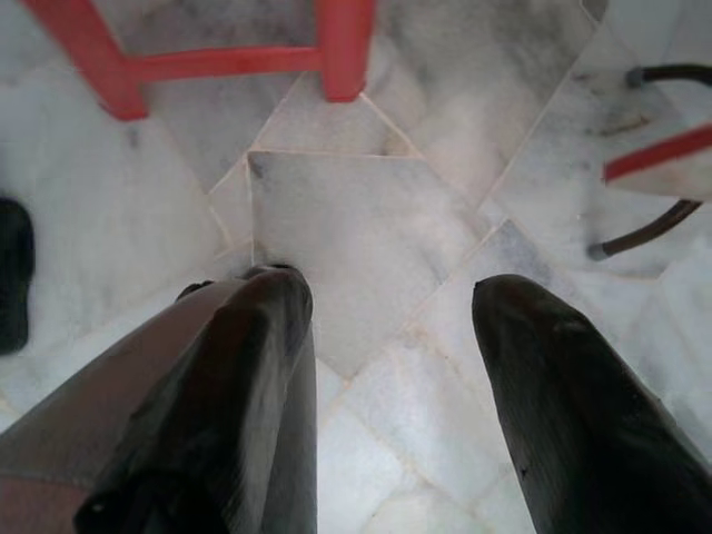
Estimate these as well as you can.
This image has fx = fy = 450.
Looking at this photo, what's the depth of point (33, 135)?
~22 inches
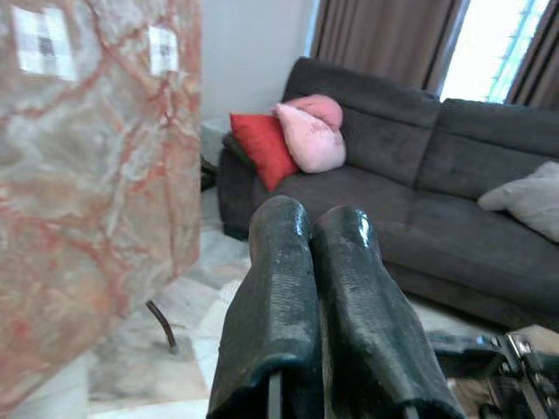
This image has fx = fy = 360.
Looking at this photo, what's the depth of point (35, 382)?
~29 inches
